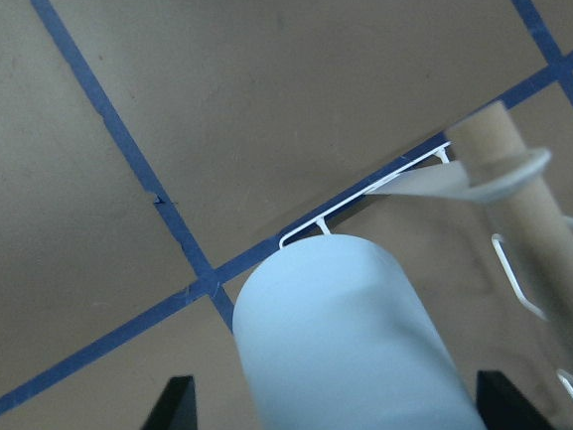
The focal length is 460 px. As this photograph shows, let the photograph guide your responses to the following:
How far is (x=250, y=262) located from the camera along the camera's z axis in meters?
0.272

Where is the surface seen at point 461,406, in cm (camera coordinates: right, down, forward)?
(4.6, 5.1, 12.0)

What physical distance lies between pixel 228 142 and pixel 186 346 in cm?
12.3

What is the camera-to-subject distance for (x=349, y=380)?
4.85 inches

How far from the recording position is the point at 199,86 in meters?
0.269

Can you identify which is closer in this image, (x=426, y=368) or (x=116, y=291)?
(x=426, y=368)

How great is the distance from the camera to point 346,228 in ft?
0.880

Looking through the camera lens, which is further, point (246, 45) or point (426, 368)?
point (246, 45)

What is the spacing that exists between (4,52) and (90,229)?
0.378 feet

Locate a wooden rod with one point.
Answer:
(521,217)

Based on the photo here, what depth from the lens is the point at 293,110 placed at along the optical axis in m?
0.267

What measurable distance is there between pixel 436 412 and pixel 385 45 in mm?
210

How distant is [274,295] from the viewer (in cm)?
16.2

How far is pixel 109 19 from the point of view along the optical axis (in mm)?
270

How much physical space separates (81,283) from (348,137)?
0.179 meters

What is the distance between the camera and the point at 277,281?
0.542 feet

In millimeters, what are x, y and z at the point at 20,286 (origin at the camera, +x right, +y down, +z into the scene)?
(-159, 43, 278)

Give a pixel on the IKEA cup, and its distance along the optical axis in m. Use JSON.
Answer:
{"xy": [356, 366], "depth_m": 0.126}
